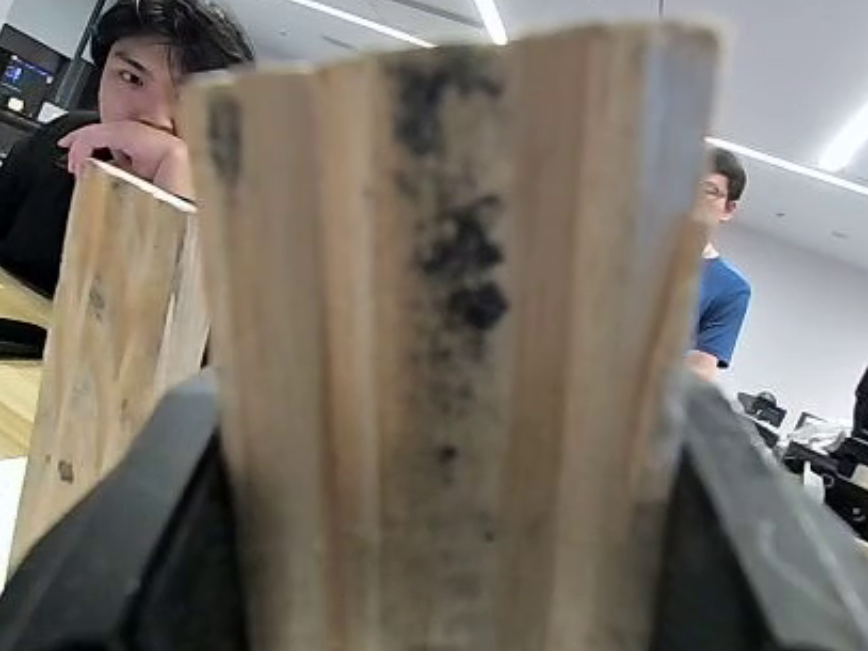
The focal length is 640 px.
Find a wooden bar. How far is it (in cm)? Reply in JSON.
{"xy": [448, 233], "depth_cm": 5.6}
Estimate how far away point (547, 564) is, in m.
0.065
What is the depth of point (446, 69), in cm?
5.3
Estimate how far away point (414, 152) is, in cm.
5.5
